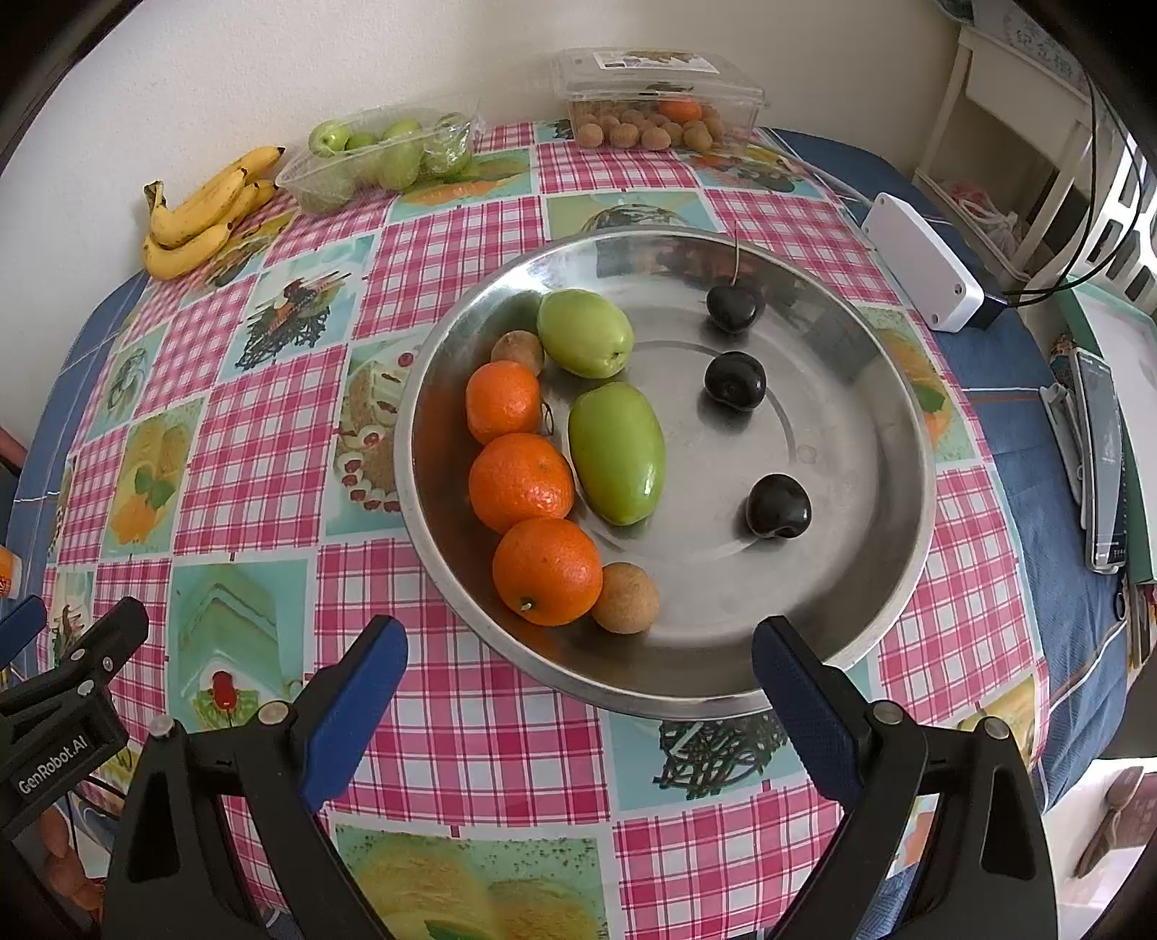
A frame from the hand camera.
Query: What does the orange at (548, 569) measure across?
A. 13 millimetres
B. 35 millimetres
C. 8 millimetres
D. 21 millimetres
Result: B
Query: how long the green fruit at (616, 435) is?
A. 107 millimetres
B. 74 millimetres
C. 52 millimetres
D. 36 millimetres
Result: C
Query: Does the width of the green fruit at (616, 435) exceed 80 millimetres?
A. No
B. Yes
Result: A
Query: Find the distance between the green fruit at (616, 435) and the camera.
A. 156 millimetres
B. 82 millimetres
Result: A
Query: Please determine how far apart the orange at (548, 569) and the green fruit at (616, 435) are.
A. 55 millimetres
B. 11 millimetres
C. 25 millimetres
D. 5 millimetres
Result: A
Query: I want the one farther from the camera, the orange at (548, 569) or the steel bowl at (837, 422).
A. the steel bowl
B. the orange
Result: A
